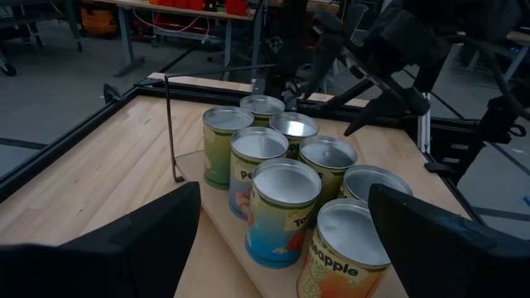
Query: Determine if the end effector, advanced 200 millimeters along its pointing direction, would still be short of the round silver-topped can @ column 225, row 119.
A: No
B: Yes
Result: B
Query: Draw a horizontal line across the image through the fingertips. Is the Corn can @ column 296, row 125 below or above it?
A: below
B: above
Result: B
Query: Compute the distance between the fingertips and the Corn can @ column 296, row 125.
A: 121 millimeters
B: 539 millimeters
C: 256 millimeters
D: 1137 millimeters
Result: C
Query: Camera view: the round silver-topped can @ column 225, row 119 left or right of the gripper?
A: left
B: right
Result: A
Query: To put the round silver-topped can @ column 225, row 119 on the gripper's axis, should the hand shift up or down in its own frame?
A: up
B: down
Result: B
